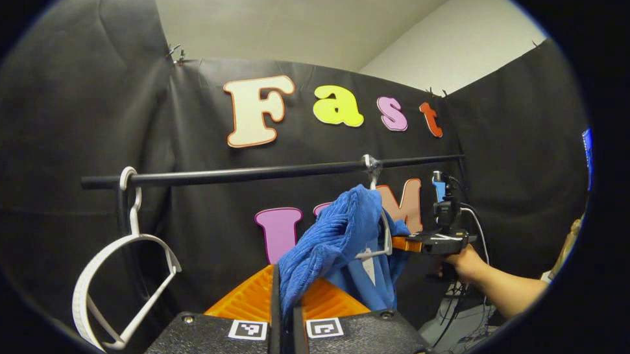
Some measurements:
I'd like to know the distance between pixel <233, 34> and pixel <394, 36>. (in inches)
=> Looks like 63.0 inches.
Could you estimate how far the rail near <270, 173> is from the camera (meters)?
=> Looks like 0.227 meters.
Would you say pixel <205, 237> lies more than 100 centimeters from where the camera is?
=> no
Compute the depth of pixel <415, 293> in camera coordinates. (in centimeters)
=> 73.5 centimeters.
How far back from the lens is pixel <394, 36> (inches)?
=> The depth is 62.0 inches.
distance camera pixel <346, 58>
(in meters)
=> Approximately 1.852 meters.
